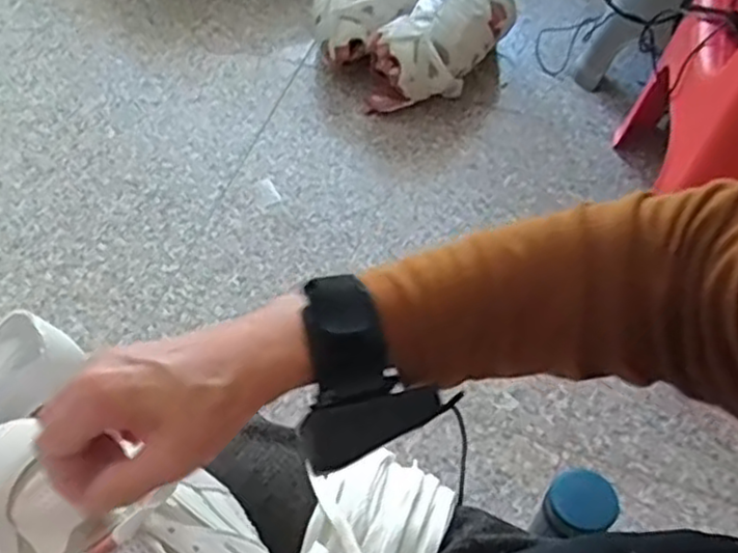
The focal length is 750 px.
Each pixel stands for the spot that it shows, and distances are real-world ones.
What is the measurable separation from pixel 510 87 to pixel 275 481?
3.366ft

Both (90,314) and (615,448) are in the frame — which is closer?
(615,448)

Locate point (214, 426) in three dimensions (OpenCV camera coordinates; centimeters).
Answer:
(-7.3, 7.1, 34.2)

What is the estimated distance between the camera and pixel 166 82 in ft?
4.400

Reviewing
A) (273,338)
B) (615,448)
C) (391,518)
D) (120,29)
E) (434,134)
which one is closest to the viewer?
(273,338)

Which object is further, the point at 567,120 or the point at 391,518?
the point at 567,120

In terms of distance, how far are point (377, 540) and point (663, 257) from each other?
0.808 feet

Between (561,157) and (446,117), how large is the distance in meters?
0.201

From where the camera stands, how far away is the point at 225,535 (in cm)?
41.9

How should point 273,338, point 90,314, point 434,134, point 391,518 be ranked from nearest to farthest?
1. point 273,338
2. point 391,518
3. point 90,314
4. point 434,134

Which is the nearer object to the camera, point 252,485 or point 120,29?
point 252,485

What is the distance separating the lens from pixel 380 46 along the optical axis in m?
1.245

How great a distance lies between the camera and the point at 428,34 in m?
1.235

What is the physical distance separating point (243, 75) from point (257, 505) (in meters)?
1.012

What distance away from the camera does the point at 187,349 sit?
35.1 cm

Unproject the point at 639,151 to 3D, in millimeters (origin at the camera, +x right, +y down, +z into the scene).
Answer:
(428, -195, 1236)

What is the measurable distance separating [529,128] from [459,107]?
0.127m

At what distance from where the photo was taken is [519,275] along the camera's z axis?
344 millimetres

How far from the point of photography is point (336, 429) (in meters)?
0.356

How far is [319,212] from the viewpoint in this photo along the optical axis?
3.898ft

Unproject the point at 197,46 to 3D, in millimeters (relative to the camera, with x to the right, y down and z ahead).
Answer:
(-321, -427, 1404)

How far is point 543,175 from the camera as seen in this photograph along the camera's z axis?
1.232 metres

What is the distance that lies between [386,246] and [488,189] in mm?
193
